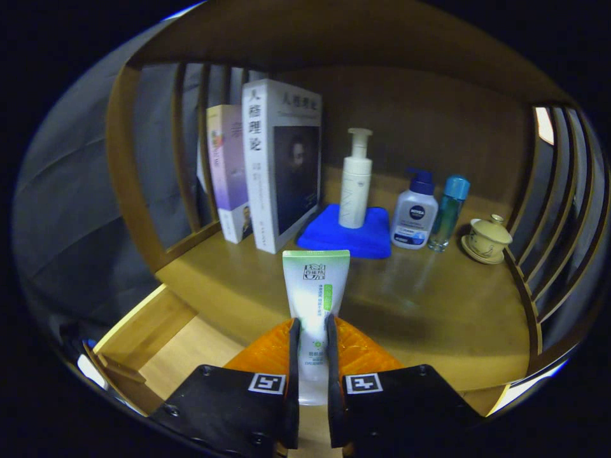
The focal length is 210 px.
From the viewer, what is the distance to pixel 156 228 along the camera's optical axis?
2.126 feet

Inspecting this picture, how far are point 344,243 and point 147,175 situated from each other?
29.32 inches

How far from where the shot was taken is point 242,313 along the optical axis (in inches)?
7.84

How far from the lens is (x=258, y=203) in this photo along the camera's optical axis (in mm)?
266

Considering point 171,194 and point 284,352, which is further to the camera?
point 171,194

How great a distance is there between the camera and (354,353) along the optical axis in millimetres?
87

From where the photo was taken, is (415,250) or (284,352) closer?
(284,352)

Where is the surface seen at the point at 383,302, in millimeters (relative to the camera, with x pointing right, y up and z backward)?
(86, -94, -207)

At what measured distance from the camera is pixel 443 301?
19.5 centimetres

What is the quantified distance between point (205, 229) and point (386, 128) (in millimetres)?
379

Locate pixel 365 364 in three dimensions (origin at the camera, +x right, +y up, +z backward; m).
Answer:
(0.027, -0.073, -0.075)

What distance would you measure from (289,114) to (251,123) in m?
0.056

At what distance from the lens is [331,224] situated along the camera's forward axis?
1.064ft

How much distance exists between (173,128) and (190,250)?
0.219 metres

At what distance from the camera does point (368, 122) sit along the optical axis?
327 millimetres

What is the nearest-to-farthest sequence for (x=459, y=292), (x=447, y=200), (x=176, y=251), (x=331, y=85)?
(x=459, y=292) → (x=447, y=200) → (x=176, y=251) → (x=331, y=85)

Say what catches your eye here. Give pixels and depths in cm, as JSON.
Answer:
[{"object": "blue cap", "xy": [421, 182], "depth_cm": 24.7}, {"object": "pulled-out drawer", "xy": [185, 349], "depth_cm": 23.8}, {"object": "white pump bottle", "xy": [356, 181], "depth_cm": 29.4}, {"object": "wooden countertop", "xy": [414, 305], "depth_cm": 19.7}, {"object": "slim teal bottle", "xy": [449, 213], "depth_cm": 25.4}, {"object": "folded blue cloth", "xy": [344, 237], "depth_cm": 29.2}]

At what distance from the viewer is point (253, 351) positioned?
9.0cm
